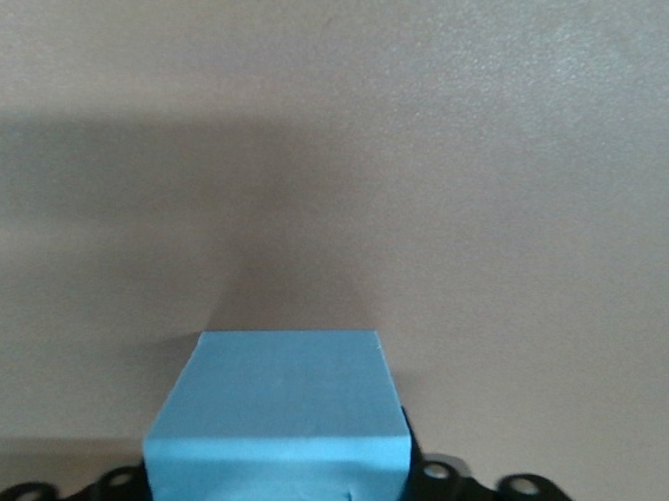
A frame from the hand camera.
> From this vantage point, how far off is the light blue block near (277,440)? I need it in centimeters. A rough figure will do. Just the number.
10
> Roughly how much farther back than the point at (247,73) is the point at (478,342)? I need it in centimeters. A rough figure will do. Just the number.
3
> The point at (512,268) or the point at (300,19), which one's closer?
point at (300,19)
> Check if the point at (217,437) is closer to camera than the point at (223,354).
Yes.
> How far are the light blue block near (277,440) and the point at (378,281) from each other? I need it in centimeters. A rough figure will do. Just the number.
7
> Checking: how far is the point at (378,281) from my camera right now? I need it in centimeters. A rough figure will do. Just the number.
15
> What's the straight distance from the point at (512,268) over to the point at (300,19)? I need it in centimeters. A rough figure will do. Just the number.
10
